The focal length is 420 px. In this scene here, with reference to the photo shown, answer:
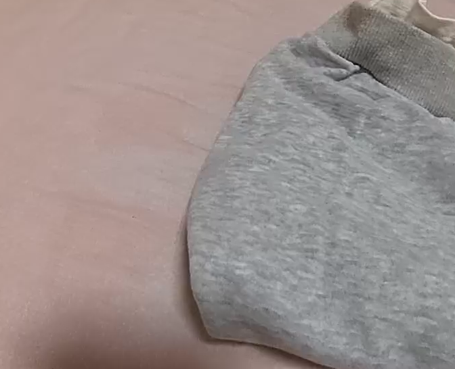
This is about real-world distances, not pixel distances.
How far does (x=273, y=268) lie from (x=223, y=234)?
0.023 meters

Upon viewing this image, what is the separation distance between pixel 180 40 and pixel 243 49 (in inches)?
1.60

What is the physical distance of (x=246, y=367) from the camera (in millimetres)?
146

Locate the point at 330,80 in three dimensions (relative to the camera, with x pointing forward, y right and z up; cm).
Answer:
(21.0, 5.1, 5.6)

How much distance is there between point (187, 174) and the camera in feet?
0.647

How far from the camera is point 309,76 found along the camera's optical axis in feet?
0.699

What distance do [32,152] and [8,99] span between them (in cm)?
5.0

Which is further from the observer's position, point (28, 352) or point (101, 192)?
point (101, 192)

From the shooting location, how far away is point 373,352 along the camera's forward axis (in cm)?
13.5

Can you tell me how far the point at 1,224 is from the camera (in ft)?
0.566

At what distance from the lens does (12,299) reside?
0.502 feet

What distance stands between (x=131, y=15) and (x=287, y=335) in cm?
23.9

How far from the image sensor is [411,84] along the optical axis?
0.681ft

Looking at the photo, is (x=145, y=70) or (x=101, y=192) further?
(x=145, y=70)

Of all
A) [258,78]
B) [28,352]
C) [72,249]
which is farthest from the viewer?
[258,78]

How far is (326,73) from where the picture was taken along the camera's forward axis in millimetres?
215

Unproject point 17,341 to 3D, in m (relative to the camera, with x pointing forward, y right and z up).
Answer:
(0.143, -0.088, -0.055)
